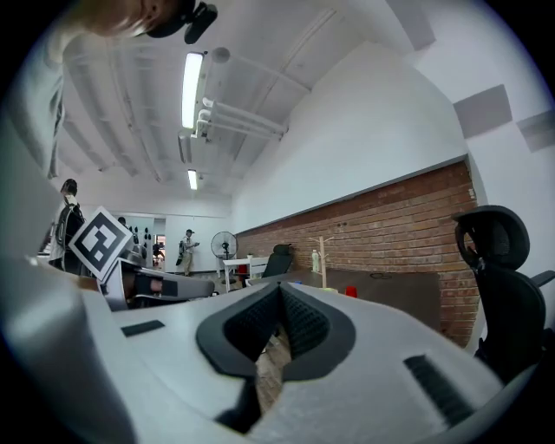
Question: What is the distance between the spot at pixel <195, 124> and the spot at pixel <218, 108>, measured point to point? Give it in feet.
Answer: 1.6 feet.

Question: Measure the spot at pixel <279, 183> to the spot at pixel <250, 133>, straight line. Give it in feet.
Answer: 3.1 feet.

Question: 10 feet — is the spot at pixel <250, 133> closer than that to the camera? Return a boolean.
Answer: True

Question: For this image, determine the depth of the spot at pixel <195, 124>. Give it in feet.
Answer: 5.3 feet.

Question: Estimate the true distance between the spot at pixel <361, 125> and the spot at pixel <285, 247>. Give it in feet.
Answer: 5.4 feet.

Question: Which sits further from the lens, the spot at pixel <336, 155> or the spot at pixel <279, 183>?
Answer: The spot at pixel <279, 183>.

Question: Am I right that the spot at pixel <285, 247> is closer to the camera than the spot at pixel <361, 125>, or not? Return a boolean.
Answer: False

